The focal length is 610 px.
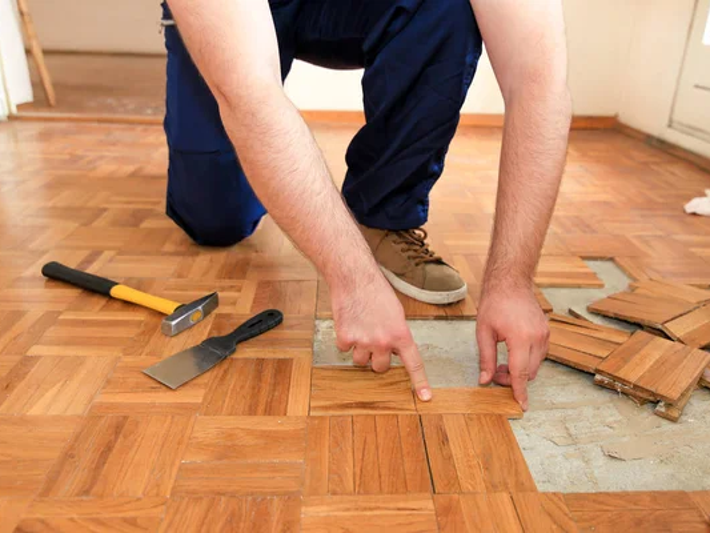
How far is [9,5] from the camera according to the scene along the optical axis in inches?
119

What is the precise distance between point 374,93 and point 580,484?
785 mm

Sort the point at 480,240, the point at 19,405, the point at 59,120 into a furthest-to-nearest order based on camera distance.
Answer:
the point at 59,120
the point at 480,240
the point at 19,405

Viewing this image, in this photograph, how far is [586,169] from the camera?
7.69ft

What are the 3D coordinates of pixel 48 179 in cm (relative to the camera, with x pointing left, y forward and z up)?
(100, 201, 28)

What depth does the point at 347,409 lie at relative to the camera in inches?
34.1

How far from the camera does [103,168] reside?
7.14ft

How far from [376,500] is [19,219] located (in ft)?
4.43

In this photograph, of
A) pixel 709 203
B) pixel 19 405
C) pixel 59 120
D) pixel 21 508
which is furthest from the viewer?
pixel 59 120

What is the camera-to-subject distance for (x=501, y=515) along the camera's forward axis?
69 centimetres

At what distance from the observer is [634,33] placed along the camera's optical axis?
3.05 meters

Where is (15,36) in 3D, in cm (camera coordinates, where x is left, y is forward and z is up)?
(168, 305, 114)

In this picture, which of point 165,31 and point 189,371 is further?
point 165,31

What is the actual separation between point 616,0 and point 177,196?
8.49 feet

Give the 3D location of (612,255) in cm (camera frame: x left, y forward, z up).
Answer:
(-62, 146, 3)

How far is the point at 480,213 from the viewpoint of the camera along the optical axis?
1760mm

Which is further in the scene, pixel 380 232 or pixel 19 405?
pixel 380 232

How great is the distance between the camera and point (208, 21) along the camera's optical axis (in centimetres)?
76

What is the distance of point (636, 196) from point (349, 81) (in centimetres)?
165

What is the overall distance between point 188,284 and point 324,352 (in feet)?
1.31

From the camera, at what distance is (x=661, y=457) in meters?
0.79

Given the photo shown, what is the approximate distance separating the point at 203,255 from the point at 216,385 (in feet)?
1.84

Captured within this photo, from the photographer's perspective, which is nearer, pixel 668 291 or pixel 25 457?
pixel 25 457
